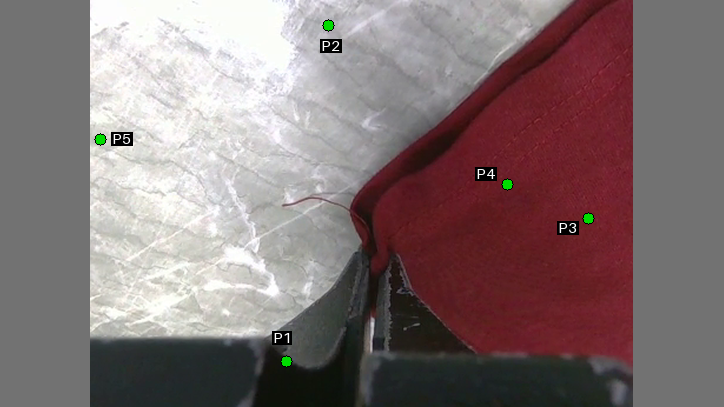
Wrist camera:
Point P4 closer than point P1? nope
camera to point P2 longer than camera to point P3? nope
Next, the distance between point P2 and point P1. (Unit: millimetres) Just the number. 94
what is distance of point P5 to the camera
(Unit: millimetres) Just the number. 133
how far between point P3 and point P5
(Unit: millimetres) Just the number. 146
